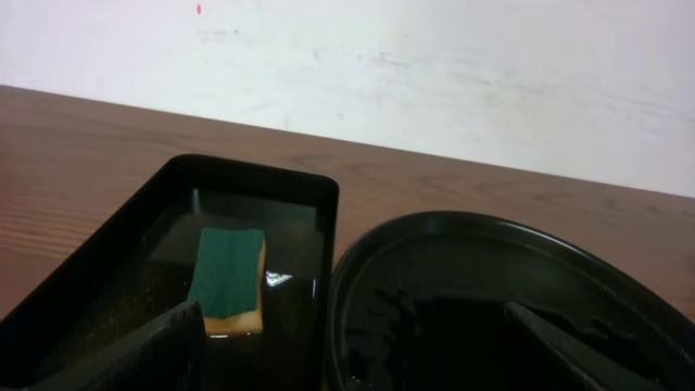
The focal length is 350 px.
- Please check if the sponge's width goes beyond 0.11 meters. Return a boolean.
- False
